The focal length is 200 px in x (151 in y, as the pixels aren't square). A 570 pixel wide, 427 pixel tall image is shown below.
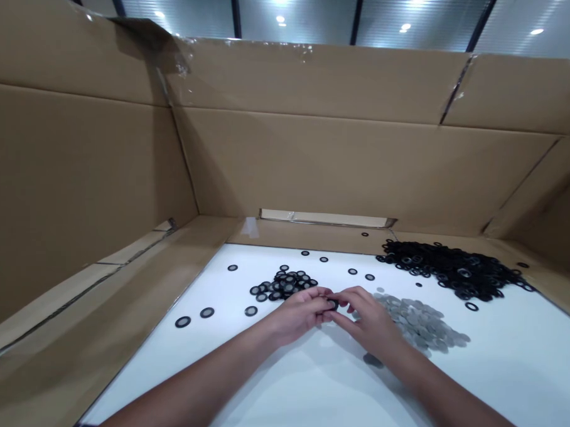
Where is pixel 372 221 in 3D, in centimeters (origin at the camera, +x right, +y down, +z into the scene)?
(35.5, 4.1, 76.1)

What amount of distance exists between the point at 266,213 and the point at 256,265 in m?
0.341

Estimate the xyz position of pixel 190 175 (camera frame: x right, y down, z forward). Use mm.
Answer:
(-308, -171, 706)

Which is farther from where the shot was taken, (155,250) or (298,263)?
(155,250)

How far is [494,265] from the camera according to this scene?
0.478 metres

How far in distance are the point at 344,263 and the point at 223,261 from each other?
32.5cm

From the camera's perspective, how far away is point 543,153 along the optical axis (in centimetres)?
46.0

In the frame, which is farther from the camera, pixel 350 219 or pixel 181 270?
pixel 350 219

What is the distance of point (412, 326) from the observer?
34.1cm

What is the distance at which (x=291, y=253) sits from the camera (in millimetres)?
573

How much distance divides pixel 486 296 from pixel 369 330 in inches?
14.99

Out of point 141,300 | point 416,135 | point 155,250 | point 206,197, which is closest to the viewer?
point 141,300

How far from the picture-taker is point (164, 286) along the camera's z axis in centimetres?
46.5

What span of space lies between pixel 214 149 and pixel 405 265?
0.713 m

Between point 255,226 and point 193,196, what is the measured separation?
0.267 m

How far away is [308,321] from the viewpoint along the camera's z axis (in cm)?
33.2

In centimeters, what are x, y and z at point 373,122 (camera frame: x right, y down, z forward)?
(23.4, -31.6, 49.4)

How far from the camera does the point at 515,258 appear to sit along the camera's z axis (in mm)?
548

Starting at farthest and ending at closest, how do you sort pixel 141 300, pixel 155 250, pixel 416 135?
pixel 155 250 → pixel 416 135 → pixel 141 300

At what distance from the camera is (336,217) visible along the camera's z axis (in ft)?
2.620

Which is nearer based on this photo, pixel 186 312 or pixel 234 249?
pixel 186 312

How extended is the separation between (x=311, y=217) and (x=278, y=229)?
174mm

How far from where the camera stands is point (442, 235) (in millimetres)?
682
